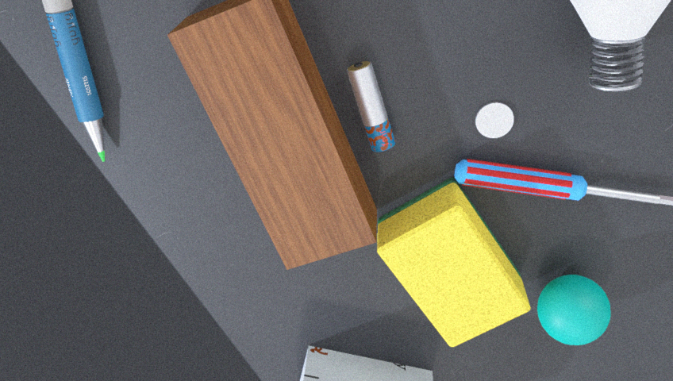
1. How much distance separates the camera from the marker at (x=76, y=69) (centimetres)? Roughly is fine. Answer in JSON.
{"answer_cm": 38}
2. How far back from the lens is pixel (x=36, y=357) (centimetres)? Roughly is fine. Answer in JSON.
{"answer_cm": 77}
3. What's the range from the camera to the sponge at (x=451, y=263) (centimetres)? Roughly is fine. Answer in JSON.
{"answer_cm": 39}
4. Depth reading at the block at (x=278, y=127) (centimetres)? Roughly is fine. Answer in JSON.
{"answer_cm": 36}
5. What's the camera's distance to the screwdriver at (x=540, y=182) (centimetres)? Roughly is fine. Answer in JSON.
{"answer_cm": 39}
